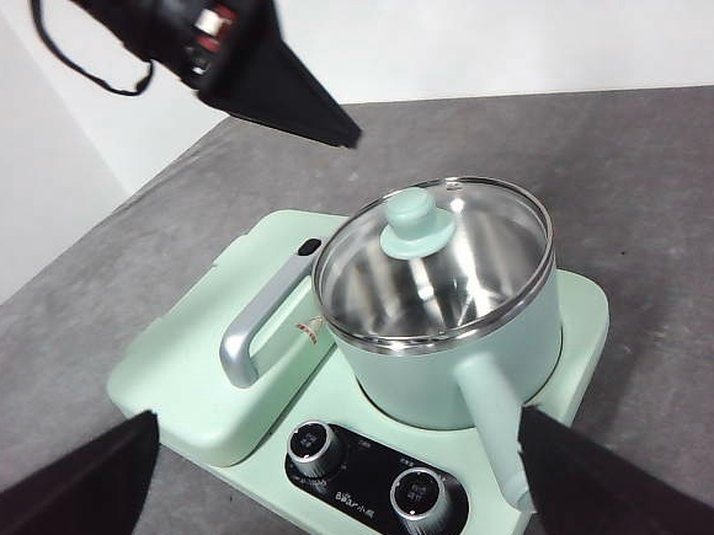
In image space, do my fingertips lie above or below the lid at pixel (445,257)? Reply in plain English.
In the photo, the fingertips are below the lid at pixel (445,257).
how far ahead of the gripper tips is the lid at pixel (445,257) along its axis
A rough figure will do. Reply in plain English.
9 in.
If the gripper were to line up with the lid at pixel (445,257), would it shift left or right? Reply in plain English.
Right, judging by the image.
